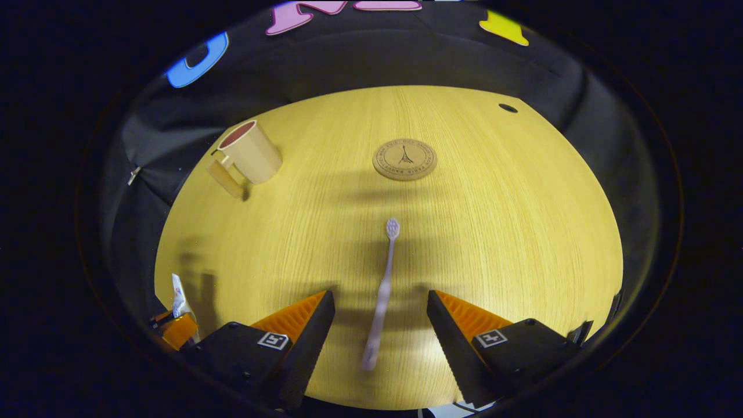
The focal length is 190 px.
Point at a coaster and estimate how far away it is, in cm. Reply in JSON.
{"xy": [406, 158], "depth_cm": 24.8}
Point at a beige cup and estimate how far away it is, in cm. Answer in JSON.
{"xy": [248, 151], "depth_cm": 21.6}
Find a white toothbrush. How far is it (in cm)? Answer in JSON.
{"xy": [393, 227], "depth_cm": 20.1}
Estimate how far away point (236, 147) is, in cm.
19.6
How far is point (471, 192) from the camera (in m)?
0.21
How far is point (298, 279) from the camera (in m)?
0.18
